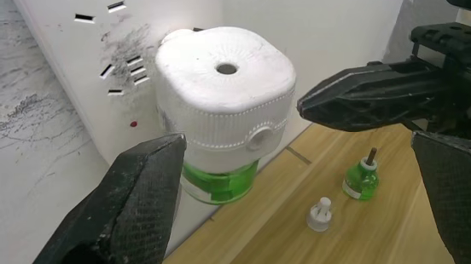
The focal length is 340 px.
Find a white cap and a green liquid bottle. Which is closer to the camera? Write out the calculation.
White cap: at (319, 216), depth ≈ 37.1 cm
Green liquid bottle: at (361, 181), depth ≈ 41.9 cm
Comparison: 37.1 < 41.9
Closer to the camera: white cap
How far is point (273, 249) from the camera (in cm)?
35.6
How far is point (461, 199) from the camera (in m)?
0.08
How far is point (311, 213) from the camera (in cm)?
37.9
